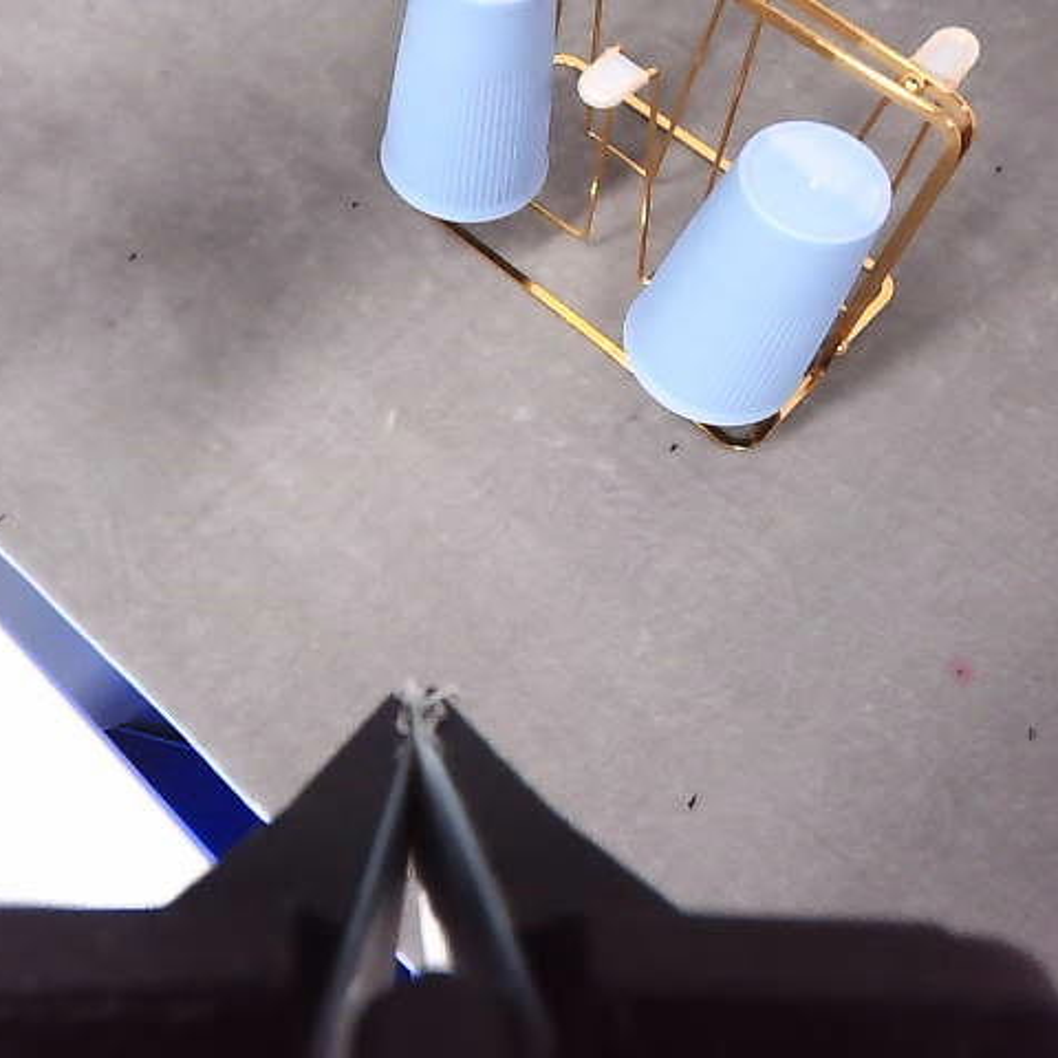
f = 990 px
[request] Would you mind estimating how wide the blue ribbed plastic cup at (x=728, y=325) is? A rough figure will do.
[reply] It's about 67 millimetres across.
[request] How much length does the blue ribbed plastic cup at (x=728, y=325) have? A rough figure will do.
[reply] I make the blue ribbed plastic cup at (x=728, y=325) about 124 millimetres.
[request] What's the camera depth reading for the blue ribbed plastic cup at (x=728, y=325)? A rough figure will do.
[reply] Estimated at 384 millimetres.
